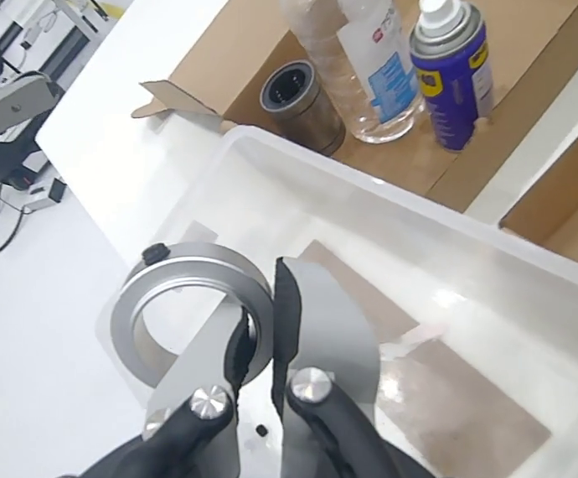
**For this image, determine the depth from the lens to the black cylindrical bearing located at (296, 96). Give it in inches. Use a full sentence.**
The camera sees the black cylindrical bearing located at (296, 96) at a depth of 13.2 in.

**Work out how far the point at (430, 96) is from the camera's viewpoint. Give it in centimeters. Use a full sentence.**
From the lens, the point at (430, 96) is about 28.5 cm away.

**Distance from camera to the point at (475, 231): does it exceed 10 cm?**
yes

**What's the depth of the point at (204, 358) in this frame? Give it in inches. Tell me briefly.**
The point at (204, 358) sits 3.8 in from the camera.

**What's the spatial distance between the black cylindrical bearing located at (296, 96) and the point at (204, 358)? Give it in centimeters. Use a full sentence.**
Taking depth into account, the black cylindrical bearing located at (296, 96) and the point at (204, 358) are 28.0 cm apart.

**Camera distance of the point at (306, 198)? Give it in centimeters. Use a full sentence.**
Relative to the camera, the point at (306, 198) sits at a depth of 36.0 cm.

